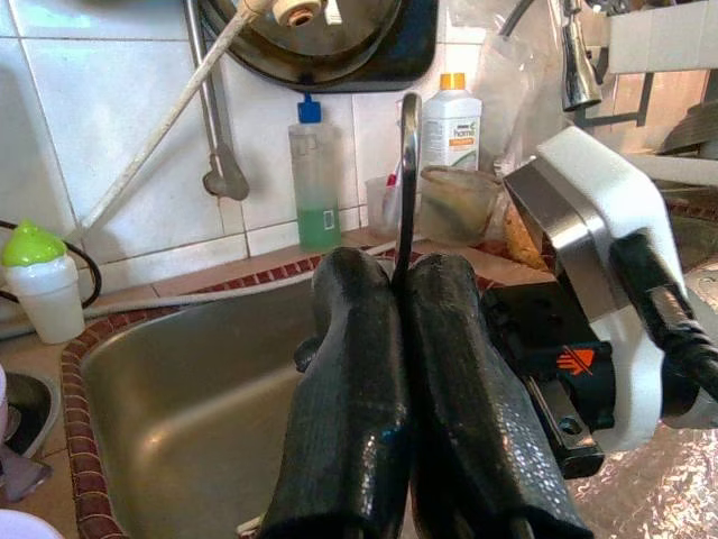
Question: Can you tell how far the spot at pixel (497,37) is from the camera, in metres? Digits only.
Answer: 0.748

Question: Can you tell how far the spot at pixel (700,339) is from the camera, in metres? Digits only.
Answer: 0.096

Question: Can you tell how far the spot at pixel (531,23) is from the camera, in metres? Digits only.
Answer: 0.719

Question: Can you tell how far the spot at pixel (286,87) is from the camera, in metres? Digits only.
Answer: 0.589

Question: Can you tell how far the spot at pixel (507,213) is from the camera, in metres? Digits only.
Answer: 0.570

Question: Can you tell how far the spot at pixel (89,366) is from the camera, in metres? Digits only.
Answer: 0.422

